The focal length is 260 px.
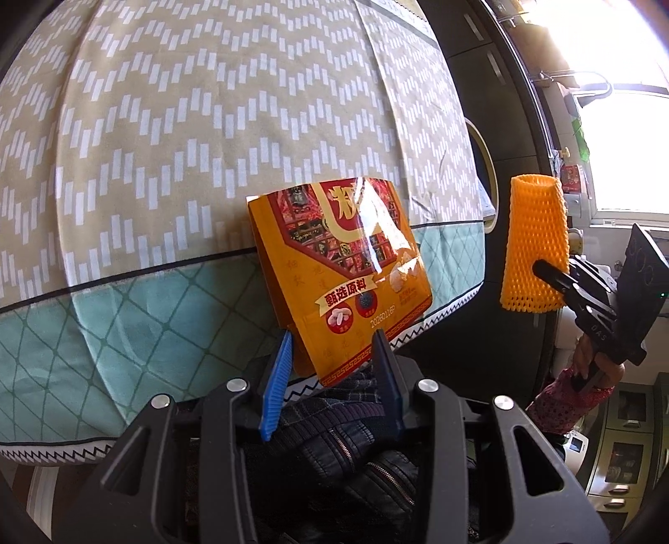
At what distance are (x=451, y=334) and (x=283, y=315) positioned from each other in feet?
3.372

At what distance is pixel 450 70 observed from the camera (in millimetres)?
595

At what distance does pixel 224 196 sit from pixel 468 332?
1.016 m

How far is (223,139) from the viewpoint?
0.117 meters

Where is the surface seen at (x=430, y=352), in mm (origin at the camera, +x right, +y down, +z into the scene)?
(460, 364, 1103)

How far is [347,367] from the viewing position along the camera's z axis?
131 millimetres

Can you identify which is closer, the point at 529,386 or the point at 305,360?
the point at 305,360

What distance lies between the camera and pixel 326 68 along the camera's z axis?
150 millimetres

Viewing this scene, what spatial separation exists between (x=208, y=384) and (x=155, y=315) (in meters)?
0.048

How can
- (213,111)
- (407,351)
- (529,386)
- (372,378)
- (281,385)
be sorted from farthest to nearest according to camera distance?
(407,351) > (529,386) > (372,378) > (213,111) > (281,385)

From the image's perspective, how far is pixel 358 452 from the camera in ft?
0.793

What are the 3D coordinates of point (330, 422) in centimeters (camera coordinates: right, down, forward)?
(-0.2, 17.6, 27.1)

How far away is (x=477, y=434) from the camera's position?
2.42 inches

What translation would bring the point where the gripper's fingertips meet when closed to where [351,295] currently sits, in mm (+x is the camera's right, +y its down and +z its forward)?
(11, -24, 5)

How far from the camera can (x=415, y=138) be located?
0.211 metres

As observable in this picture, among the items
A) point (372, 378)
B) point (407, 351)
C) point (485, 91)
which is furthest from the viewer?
point (407, 351)

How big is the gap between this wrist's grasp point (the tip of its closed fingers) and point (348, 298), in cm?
2.4

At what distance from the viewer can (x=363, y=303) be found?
140 mm

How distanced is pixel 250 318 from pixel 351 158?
0.125 metres

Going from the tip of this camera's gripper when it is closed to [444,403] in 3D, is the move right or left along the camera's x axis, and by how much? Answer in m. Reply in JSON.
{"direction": "right", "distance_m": 0.034}

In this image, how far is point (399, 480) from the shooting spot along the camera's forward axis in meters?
0.203

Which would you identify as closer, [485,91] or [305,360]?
[305,360]

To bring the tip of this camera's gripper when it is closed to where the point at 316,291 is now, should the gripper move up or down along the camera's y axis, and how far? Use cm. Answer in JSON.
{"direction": "up", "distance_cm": 2.7}

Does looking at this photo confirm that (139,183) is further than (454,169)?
No

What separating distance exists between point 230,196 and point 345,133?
95 millimetres

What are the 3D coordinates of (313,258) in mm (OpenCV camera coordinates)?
(-9, -8, 126)

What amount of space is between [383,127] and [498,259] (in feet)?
2.458
